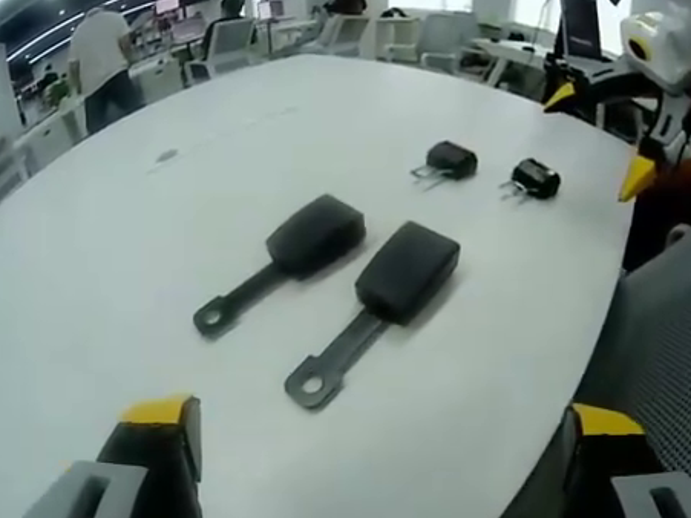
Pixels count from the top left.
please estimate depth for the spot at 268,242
roughly 25.9 centimeters
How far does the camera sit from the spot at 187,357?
roughly 20.8 centimeters
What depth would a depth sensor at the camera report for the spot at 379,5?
roughly 343.2 centimeters
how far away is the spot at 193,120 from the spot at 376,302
roughly 56.8 centimeters
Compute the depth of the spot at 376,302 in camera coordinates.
roughly 21.9 centimeters
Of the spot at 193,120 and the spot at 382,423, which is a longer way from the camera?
the spot at 193,120
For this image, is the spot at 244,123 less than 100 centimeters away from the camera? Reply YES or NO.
YES
